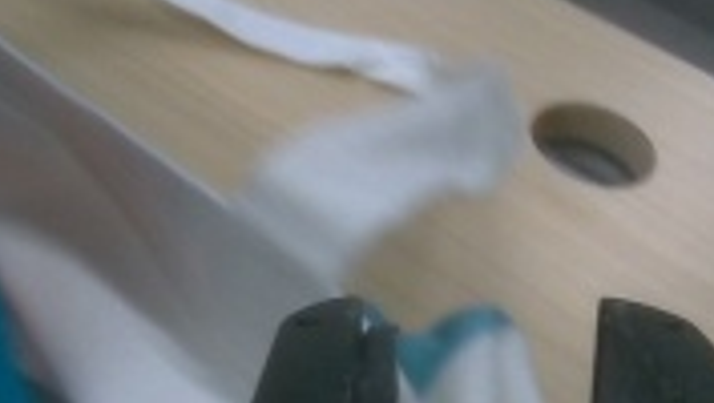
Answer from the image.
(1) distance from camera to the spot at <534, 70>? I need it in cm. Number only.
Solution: 39
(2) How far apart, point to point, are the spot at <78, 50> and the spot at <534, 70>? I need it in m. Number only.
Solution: 0.19
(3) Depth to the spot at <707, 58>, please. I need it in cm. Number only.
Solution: 178
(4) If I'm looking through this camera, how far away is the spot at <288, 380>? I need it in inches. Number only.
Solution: 3
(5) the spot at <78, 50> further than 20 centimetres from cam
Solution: yes
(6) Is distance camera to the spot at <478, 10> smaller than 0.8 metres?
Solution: yes
